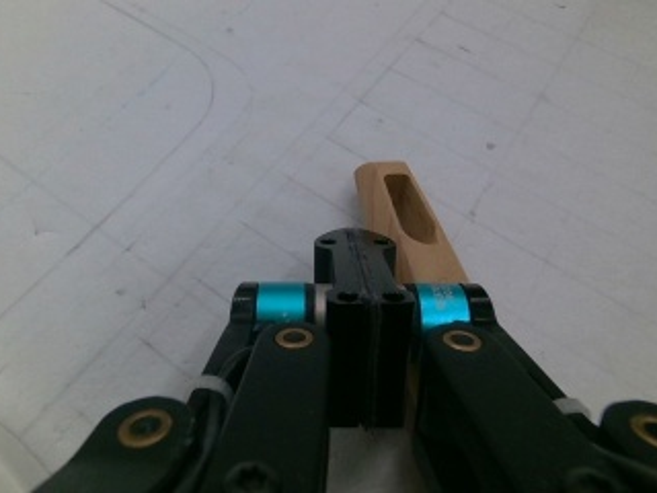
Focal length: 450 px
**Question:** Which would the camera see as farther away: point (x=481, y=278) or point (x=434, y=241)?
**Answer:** point (x=481, y=278)

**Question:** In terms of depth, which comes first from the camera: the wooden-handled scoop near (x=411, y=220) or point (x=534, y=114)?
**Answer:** the wooden-handled scoop near (x=411, y=220)

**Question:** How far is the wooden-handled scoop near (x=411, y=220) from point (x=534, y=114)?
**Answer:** 7.9 cm

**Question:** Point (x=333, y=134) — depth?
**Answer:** 13.8 cm

